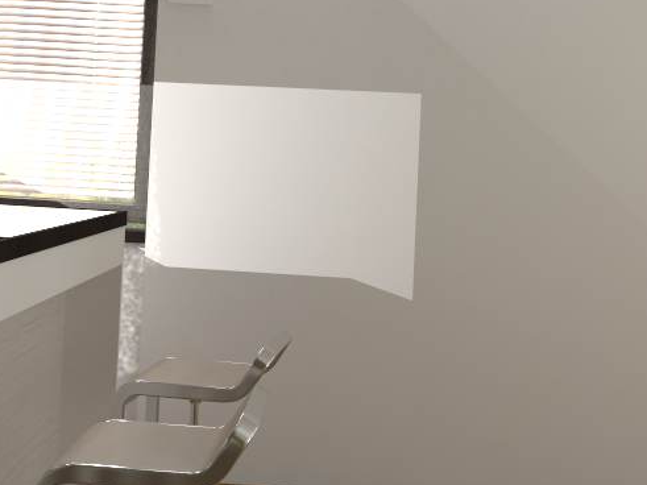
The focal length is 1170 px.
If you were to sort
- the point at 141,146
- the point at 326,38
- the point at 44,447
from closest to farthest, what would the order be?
the point at 44,447, the point at 326,38, the point at 141,146

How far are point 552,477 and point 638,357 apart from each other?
0.60 meters

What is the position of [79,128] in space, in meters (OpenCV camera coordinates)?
(-1.07, -0.50, 5.09)

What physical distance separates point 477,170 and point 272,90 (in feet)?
2.94

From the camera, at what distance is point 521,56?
4.72 metres

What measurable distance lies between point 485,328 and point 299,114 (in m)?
1.15

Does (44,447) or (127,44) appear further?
(127,44)

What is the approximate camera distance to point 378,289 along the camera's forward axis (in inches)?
189

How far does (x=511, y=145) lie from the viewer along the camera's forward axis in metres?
4.75

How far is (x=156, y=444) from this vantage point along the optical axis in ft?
8.18

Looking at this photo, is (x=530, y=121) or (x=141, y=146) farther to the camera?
(x=141, y=146)

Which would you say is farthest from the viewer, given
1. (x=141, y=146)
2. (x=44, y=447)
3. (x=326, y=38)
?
(x=141, y=146)

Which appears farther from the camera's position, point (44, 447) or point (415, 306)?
point (415, 306)

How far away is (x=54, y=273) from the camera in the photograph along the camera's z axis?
3262 mm

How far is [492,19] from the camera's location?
4.71m

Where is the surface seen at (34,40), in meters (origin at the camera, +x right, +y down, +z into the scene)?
(-1.27, -0.89, 5.05)

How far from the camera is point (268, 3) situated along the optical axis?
473cm

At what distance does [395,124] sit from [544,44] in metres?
0.68

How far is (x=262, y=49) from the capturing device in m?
4.74

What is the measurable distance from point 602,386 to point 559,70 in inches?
50.7

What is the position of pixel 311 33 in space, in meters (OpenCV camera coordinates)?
(-0.05, -0.85, 4.73)

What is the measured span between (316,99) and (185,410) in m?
1.40

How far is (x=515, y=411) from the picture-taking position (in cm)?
483
